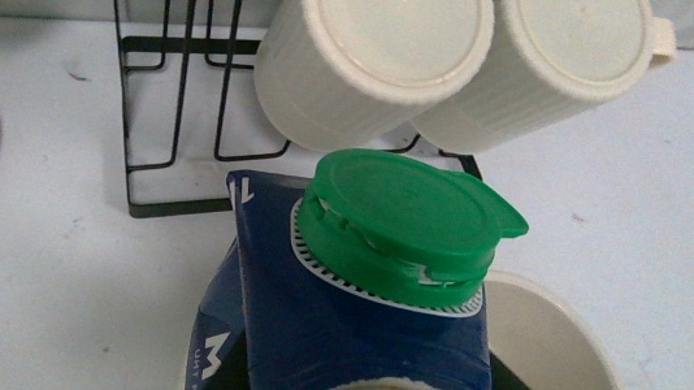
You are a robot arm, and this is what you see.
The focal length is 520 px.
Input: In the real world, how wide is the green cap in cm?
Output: 2.8 centimetres
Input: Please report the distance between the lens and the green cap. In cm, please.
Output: 7.3 centimetres
